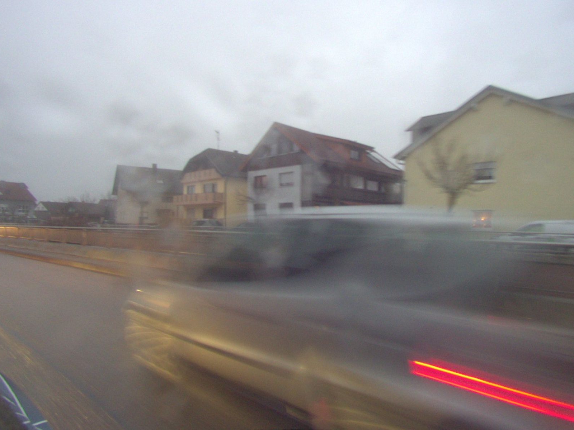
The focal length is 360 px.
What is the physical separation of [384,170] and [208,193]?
20.5 metres

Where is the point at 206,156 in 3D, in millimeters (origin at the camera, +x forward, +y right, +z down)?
(42735, -9568, -6824)

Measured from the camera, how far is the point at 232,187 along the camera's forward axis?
40296mm

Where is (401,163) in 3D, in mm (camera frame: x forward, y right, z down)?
(25090, 8056, -3529)

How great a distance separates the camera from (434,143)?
76.4 feet

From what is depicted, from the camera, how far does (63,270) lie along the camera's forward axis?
11846 millimetres

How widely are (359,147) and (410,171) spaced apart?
9.94 metres

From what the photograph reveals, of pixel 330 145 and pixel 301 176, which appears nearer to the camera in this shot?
pixel 301 176

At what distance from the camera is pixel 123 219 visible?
63168 millimetres

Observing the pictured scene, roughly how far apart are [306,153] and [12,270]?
22.2m

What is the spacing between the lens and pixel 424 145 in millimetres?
23647

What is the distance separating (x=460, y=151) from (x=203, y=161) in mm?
28139

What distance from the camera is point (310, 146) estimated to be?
107ft

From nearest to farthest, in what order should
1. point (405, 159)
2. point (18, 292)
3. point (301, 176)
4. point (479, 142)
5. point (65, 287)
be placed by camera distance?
point (18, 292) < point (65, 287) < point (479, 142) < point (405, 159) < point (301, 176)

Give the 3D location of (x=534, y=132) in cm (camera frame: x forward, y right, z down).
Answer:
(1951, 1371, -444)

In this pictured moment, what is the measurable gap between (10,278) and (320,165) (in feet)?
75.0

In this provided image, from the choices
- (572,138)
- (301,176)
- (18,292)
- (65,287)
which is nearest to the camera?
(18,292)

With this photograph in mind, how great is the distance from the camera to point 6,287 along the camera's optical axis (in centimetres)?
852

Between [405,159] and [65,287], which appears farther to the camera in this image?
[405,159]

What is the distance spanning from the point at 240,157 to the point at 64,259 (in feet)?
111

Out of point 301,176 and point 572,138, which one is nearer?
point 572,138

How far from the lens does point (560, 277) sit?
86.4 inches

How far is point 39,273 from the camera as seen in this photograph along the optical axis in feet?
36.9
